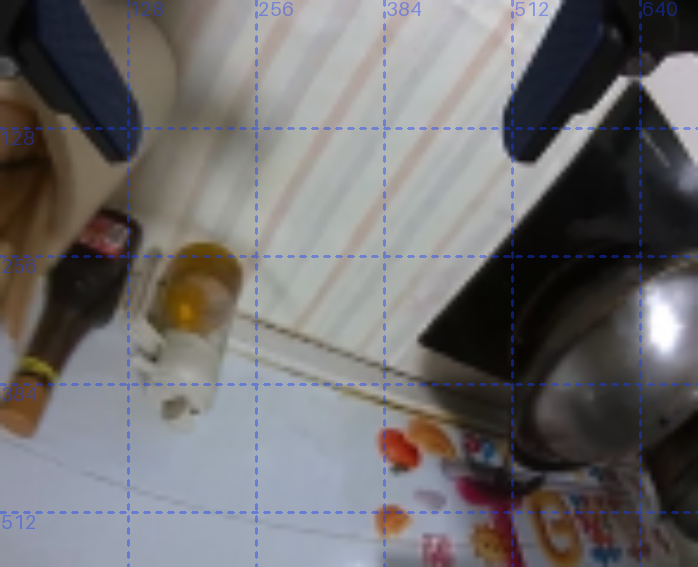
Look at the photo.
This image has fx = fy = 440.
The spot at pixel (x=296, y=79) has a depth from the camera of 346 millimetres.
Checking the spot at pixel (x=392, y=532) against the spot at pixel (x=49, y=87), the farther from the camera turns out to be the spot at pixel (x=392, y=532).
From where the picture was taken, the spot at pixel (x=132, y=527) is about 261 millimetres away.
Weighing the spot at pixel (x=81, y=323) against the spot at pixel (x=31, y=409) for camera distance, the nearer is the spot at pixel (x=31, y=409).
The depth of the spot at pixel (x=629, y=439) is 398 millimetres.
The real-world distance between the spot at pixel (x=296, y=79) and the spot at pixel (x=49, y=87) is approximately 307 millimetres.
